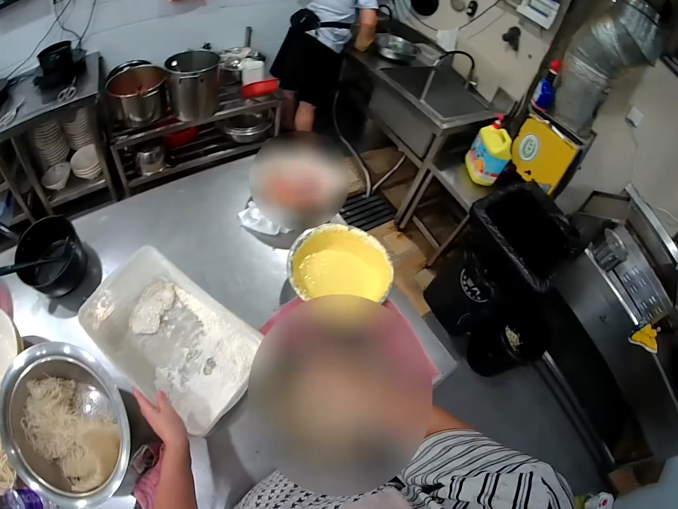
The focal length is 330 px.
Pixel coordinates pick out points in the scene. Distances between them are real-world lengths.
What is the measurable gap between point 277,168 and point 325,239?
0.213m

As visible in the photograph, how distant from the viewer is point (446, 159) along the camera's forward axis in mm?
1658

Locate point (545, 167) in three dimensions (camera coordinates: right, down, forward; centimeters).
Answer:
(98.3, -37.9, 128.3)

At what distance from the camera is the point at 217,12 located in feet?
4.985

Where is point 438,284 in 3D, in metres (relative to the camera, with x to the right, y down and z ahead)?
(0.502, 0.157, 1.594)

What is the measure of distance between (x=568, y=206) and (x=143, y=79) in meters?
2.461

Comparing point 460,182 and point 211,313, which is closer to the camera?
point 211,313

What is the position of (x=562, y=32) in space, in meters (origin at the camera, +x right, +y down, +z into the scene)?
(1.169, -1.065, 1.071)

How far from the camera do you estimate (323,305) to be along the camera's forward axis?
2.477ft

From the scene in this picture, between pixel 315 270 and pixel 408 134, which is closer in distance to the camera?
pixel 315 270

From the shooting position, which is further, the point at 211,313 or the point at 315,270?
the point at 315,270

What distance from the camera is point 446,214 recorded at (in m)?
2.119

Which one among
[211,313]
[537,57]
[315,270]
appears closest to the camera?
[211,313]

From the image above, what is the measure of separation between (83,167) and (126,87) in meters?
0.490

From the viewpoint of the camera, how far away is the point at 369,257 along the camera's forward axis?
79.7 cm

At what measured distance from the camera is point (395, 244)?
1.927 meters

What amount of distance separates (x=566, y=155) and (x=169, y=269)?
61.89 inches

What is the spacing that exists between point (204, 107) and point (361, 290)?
136.9 centimetres

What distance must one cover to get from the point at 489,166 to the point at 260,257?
1.123 metres

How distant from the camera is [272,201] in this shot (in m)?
0.806

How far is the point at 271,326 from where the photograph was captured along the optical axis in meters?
0.733

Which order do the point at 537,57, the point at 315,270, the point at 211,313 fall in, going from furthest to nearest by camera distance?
the point at 537,57
the point at 315,270
the point at 211,313

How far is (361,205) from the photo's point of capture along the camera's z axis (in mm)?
2015
